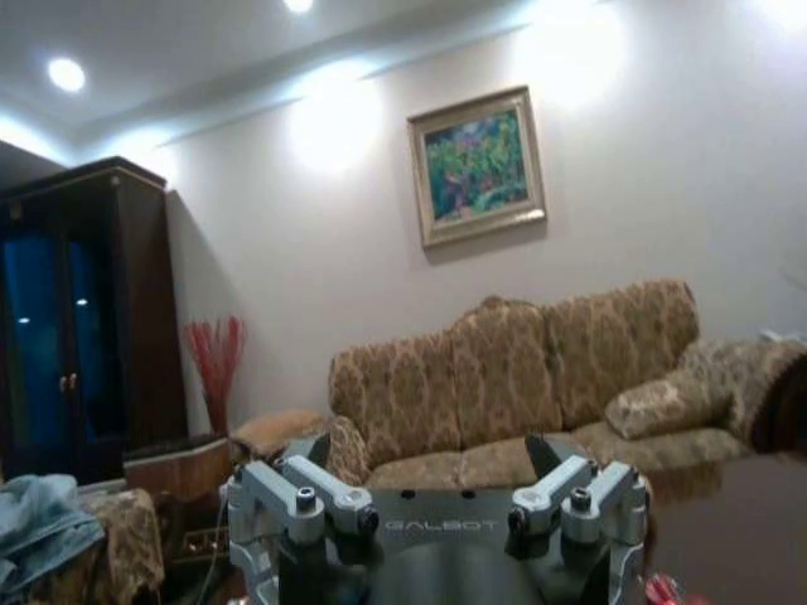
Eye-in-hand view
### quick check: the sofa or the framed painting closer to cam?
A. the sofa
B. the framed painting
A.

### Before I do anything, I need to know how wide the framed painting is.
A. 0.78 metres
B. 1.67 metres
A.

